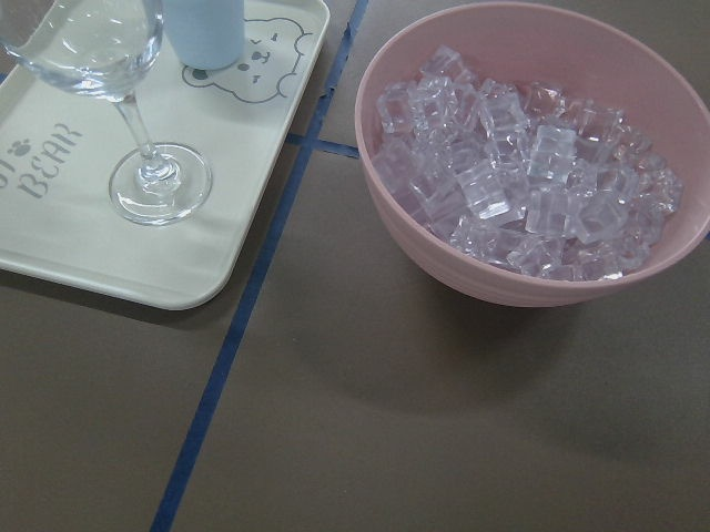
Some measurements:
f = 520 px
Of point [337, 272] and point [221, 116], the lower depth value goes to point [337, 272].
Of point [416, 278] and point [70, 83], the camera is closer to point [70, 83].
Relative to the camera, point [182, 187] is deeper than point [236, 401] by 0.06 m.
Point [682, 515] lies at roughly 0.28 m from the camera.
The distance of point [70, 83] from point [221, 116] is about 0.15 m.
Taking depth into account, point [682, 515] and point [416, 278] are 0.20 m apart.
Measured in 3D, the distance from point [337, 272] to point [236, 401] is 0.10 m.
